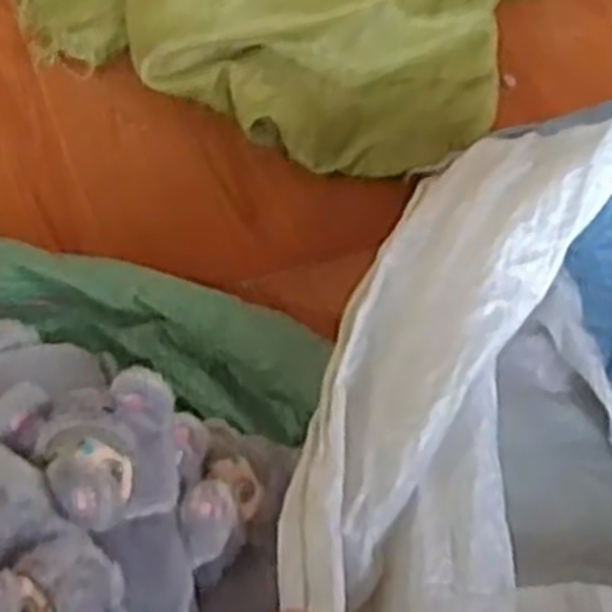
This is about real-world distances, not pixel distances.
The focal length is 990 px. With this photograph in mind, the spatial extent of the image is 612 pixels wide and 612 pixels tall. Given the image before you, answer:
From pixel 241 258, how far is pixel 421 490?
1.179 ft

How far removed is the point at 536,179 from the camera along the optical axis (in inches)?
32.31

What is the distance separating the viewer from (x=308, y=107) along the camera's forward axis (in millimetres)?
1077

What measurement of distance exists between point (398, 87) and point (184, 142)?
0.26m

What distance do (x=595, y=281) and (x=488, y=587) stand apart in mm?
366

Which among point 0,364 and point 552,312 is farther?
point 552,312

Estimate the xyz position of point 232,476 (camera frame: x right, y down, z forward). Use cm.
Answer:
(-5.7, 12.7, 75.5)

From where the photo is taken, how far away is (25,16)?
119.5 cm

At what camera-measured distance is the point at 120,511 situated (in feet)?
2.14

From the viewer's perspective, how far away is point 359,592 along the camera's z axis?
2.400 ft

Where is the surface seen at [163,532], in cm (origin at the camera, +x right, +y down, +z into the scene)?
(-9.7, 15.2, 67.8)

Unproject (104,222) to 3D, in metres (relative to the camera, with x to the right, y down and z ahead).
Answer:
(-0.215, -0.088, 1.036)

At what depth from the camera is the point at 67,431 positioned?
0.67 m

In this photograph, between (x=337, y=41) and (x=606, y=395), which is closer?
(x=606, y=395)

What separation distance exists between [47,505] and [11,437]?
0.06 m

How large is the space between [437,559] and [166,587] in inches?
7.62

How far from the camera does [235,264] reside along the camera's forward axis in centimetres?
102.8

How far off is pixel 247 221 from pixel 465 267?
326 mm

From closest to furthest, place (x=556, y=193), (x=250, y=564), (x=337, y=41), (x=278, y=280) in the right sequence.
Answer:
(x=250, y=564) < (x=556, y=193) < (x=278, y=280) < (x=337, y=41)

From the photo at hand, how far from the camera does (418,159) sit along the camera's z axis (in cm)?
111.3

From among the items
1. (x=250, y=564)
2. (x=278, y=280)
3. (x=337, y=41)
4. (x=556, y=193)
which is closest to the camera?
(x=250, y=564)

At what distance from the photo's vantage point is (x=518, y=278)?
0.79 meters
